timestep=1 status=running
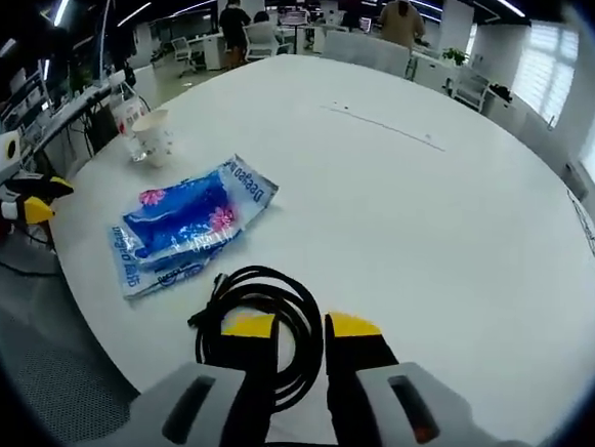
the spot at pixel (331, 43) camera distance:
823mm
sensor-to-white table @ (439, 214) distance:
259mm
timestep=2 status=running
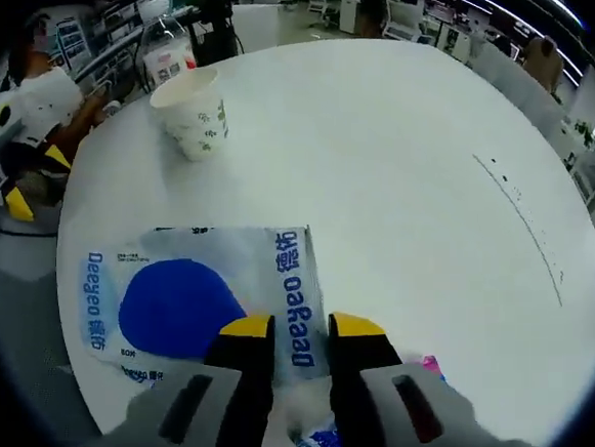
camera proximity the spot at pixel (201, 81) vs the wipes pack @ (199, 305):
the wipes pack @ (199, 305)
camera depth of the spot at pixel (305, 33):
2580mm
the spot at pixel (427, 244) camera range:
157mm
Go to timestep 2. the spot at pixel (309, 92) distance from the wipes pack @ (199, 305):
280mm
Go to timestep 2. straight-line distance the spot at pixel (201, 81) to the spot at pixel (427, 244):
253mm
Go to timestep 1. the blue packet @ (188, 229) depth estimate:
207mm
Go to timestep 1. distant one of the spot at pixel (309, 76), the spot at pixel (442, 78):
the spot at pixel (442, 78)
